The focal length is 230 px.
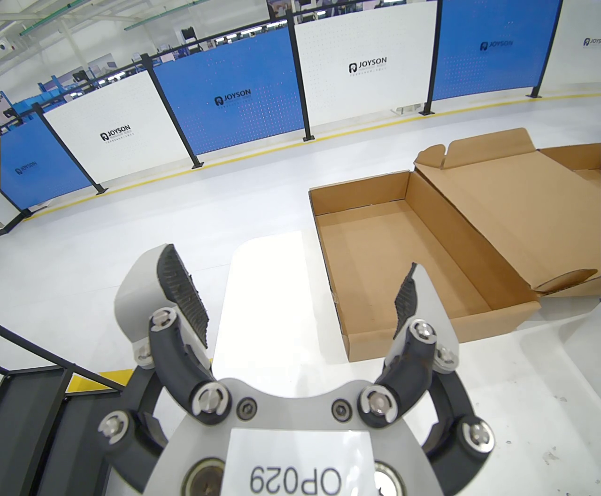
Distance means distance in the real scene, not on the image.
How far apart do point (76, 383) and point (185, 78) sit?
2.632 metres

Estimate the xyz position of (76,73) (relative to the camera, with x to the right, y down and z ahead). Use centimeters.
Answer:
(-289.4, -239.9, 269.9)

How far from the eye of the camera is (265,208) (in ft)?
5.892

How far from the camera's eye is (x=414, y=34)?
81.23 inches

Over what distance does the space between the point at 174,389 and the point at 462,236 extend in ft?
1.304

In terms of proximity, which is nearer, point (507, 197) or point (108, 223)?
point (507, 197)

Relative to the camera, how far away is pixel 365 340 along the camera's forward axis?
0.240 metres

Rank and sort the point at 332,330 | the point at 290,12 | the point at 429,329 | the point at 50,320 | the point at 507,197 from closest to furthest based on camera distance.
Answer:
the point at 429,329, the point at 332,330, the point at 507,197, the point at 50,320, the point at 290,12

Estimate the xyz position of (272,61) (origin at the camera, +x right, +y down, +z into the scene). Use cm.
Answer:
(-18.7, -189.2, 214.7)

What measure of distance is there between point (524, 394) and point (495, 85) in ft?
11.925

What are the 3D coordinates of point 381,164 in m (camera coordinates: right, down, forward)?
(0.783, -0.771, 1.945)

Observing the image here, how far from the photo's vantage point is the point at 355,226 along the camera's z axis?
1.474 feet

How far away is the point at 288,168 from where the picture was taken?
219.0 centimetres

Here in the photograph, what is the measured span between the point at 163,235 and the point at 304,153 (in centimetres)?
158.6

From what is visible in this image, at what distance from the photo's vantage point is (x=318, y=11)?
196.0 cm

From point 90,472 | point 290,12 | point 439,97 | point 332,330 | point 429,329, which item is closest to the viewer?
point 429,329

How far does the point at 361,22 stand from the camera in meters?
1.995

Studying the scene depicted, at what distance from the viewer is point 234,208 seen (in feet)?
6.208

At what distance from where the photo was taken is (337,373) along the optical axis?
0.907 feet

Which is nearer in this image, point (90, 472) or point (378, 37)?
point (90, 472)

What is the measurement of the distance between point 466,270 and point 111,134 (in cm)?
332.3

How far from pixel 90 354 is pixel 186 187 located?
5.595ft

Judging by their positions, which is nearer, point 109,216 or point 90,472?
point 90,472
